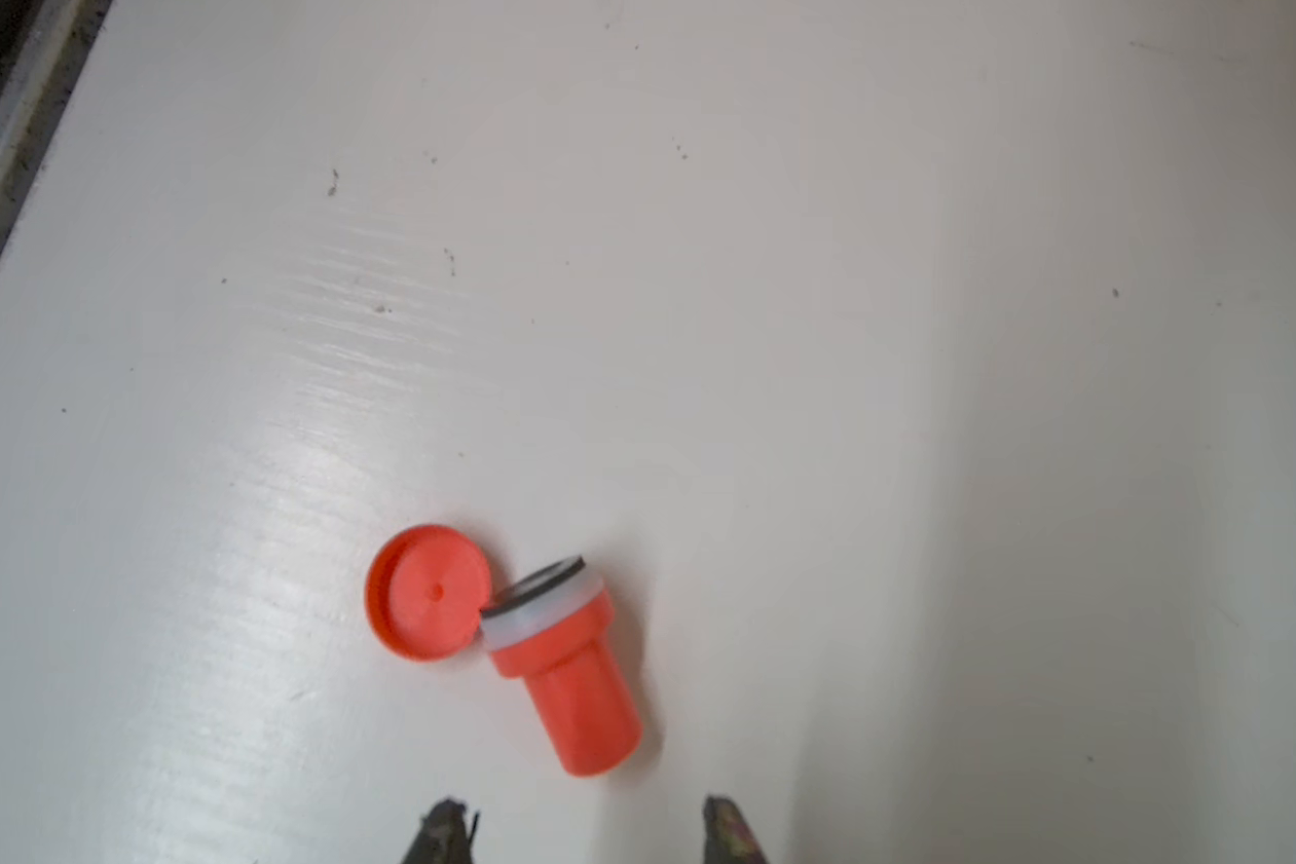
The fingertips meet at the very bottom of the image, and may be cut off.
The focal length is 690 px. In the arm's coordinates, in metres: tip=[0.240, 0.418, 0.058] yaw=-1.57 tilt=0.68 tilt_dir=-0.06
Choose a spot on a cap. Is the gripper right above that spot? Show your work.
Cap: pixel (430, 592)
Where the gripper would land: (579, 784)
Offset right in the image ≈ -0.032 m
Offset up in the image ≈ 0.034 m
Image right, in the arm's axes = (cos(yaw), sin(yaw)) = (cos(-1.57), sin(-1.57)) = (0.001, -1.000)
Image up, in the arm's axes = (-sin(yaw), cos(yaw)) = (1.000, 0.001)
Move = offset right × image right + offset up × image up = -0.032 × (0.001, -1.000) + 0.034 × (1.000, 0.001) = (0.034, 0.032) m
New position = tip + move = (0.240, 0.418) + (0.034, 0.032) = (0.274, 0.450) m
Distance to move = √(0.034² + 0.032²) = 0.047 m
Lined up (within 0.02 m)? 0.047 ≥ 0.02, so no
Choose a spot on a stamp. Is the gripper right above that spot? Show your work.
Stamp: pixel (563, 680)
Where the gripper would land: (579, 784)
Offset right in the image ≈ -0.004 m
Offset up in the image ≈ 0.018 m
Image right, in the arm's axes = (cos(yaw), sin(yaw)) = (cos(-1.57), sin(-1.57)) = (0.001, -1.000)
Image up, in the arm's axes = (-sin(yaw), cos(yaw)) = (1.000, 0.001)
Move = offset right × image right + offset up × image up = -0.004 × (0.001, -1.000) + 0.018 × (1.000, 0.001) = (0.018, 0.004) m
New position = tip + move = (0.240, 0.418) + (0.018, 0.004) = (0.258, 0.422) m
Distance to move = √(0.018² + 0.004²) = 0.018 m
Lined up (within 0.02 m)? 0.018 < 0.02, so yes
